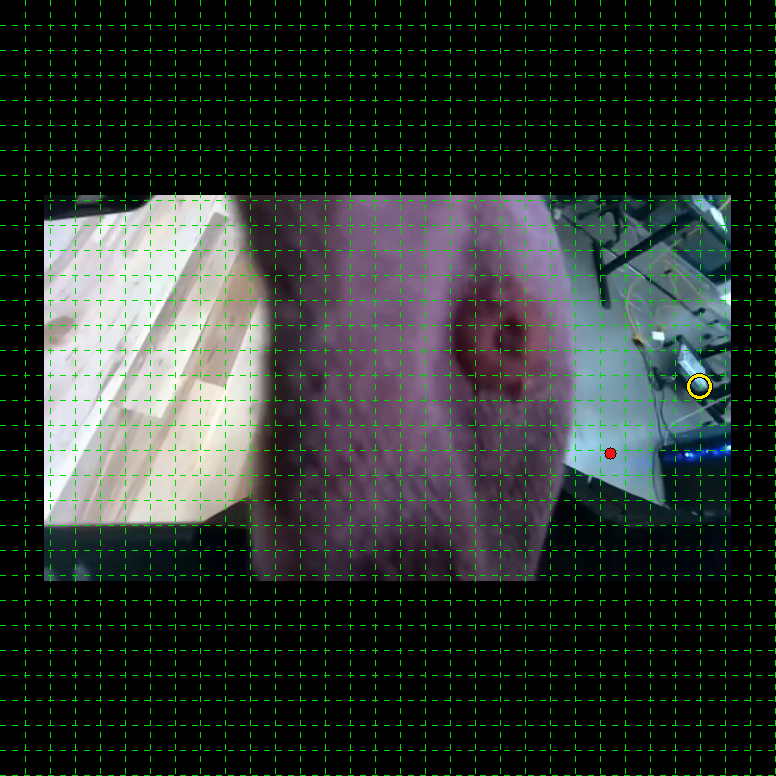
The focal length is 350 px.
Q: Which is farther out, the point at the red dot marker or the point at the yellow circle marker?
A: The point at the yellow circle marker
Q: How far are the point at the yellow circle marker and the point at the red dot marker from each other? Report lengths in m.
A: ~1.28 meters
